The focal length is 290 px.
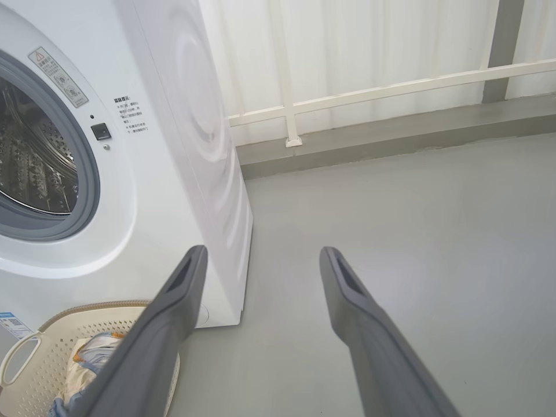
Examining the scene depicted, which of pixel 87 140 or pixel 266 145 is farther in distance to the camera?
pixel 266 145

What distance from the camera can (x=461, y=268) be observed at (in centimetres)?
66.6

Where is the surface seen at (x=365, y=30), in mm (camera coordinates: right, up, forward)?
(331, 677, 1158)

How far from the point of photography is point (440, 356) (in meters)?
0.505

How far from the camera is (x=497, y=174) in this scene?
0.964 meters

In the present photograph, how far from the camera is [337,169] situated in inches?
47.27

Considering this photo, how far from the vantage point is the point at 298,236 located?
2.862ft

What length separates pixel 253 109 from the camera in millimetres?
1302

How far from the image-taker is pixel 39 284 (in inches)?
20.78

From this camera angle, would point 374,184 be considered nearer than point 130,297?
No

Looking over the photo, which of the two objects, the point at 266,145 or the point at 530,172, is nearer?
the point at 530,172

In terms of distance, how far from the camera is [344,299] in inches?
3.22

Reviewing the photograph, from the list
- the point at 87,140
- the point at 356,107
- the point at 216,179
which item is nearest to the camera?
the point at 87,140

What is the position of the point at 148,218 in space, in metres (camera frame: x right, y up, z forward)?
(-0.211, -0.016, 0.446)

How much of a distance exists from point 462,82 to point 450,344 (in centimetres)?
108.9

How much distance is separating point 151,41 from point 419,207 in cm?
81.5

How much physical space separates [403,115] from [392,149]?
0.291 metres

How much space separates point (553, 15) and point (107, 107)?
4.937 feet

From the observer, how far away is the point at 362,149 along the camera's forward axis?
121.4 cm

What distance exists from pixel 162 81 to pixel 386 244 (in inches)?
25.48

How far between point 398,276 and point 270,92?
93.4cm

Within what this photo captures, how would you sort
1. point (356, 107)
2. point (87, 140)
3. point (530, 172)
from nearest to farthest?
point (87, 140), point (530, 172), point (356, 107)

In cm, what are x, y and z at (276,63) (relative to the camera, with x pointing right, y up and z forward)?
(-1.0, 59.0, 120.8)
